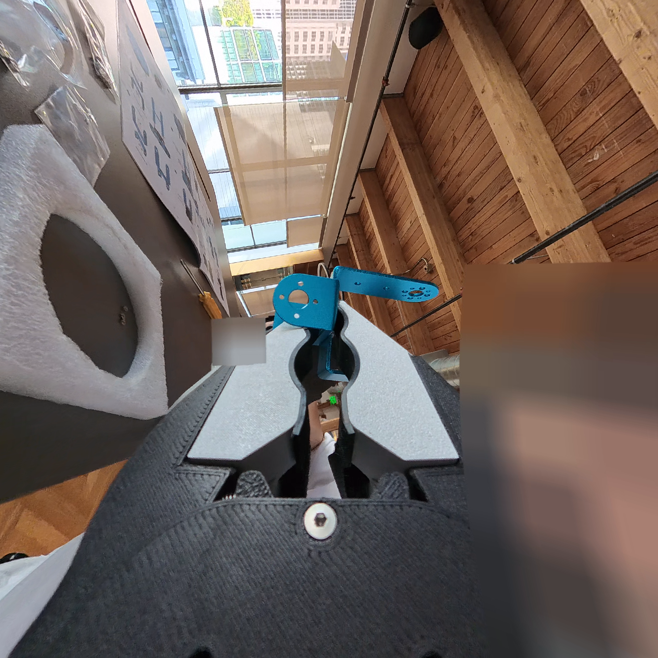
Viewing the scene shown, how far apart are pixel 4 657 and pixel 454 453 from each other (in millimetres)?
199

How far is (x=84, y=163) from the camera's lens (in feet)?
0.572

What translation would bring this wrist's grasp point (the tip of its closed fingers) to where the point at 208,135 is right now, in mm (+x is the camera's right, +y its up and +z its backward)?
(-1662, 2660, -3657)

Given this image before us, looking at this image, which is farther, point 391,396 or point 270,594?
point 391,396

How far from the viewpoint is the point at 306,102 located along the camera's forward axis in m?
3.563

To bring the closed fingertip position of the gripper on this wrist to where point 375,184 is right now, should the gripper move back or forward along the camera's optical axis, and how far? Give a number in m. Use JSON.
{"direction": "forward", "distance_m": 4.565}

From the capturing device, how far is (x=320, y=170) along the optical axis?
4.667 m

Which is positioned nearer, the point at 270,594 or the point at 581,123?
the point at 270,594

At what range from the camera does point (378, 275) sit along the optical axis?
0.468 feet

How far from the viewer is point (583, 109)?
1.829 meters

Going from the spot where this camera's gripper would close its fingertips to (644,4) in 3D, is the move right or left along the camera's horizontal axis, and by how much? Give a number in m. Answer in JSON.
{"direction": "right", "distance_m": 1.528}

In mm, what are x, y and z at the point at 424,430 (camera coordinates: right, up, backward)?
(24, -26, -70)

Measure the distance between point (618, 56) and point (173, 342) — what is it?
241.7cm

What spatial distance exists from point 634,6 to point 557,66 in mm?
669

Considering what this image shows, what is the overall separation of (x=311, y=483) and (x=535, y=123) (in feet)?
9.494

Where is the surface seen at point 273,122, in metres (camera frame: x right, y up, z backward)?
(-0.743, 2.775, -3.704)

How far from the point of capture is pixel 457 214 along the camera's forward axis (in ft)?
10.320

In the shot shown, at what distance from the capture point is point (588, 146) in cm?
184.9

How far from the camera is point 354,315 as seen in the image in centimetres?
11.8

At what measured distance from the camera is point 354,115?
3.752 meters

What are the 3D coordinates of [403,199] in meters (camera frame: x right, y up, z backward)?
(1.110, 1.931, -4.131)

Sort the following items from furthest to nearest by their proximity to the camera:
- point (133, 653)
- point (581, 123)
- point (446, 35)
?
point (446, 35) > point (581, 123) > point (133, 653)

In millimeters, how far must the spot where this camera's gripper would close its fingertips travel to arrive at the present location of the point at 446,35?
4071

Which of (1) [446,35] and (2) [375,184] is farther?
(2) [375,184]

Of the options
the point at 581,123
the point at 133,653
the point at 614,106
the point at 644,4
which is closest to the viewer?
the point at 133,653

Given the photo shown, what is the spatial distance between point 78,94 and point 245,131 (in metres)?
4.462

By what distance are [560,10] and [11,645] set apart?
3283mm
